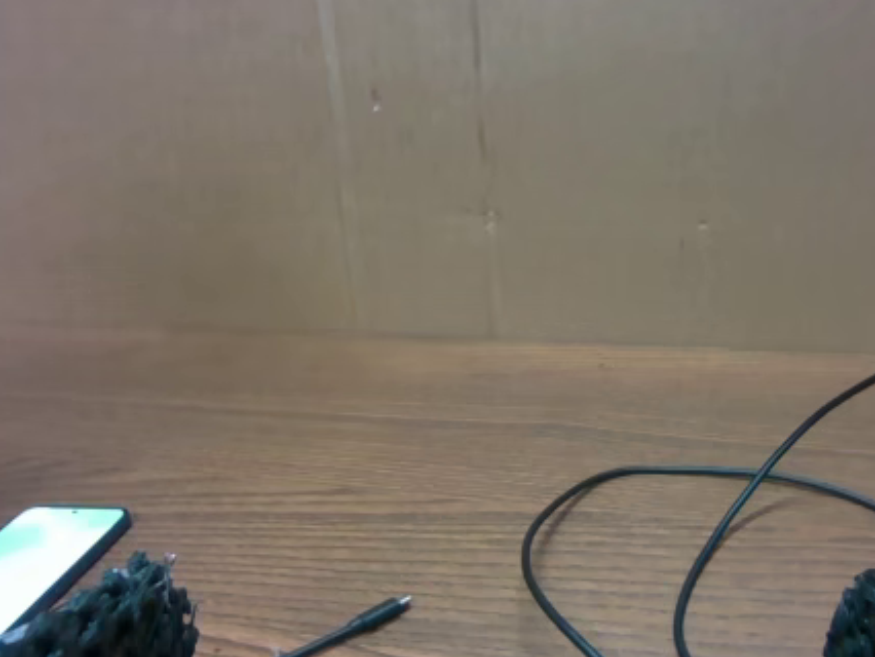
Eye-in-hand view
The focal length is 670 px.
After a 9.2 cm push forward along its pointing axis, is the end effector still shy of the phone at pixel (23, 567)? Yep.
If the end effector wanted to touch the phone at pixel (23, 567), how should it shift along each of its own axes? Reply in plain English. In the end effector's own frame, reaching the phone at pixel (23, 567) takes a move of 28.8 cm to the left, 19.4 cm down and 21.8 cm forward.
